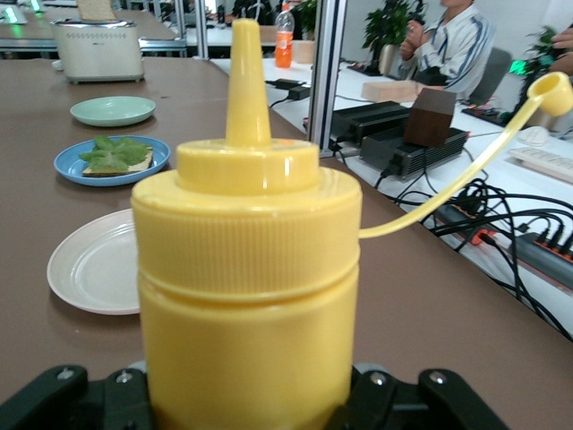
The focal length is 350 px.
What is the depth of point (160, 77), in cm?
130.0
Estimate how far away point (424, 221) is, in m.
0.563
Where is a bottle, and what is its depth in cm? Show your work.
Location: (247, 304)
Edge pixels: (134, 224), (359, 224)
Span in the image = 359 − 134 = 225 px
Physical span ≈ 4.7 cm
Depth = focal length × physical span ÷ span in the image = 350 × 4.7 ÷ 225 = 7.3 cm
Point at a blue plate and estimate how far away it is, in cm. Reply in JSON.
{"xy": [68, 165], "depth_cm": 61.5}
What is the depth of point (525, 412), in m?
0.305
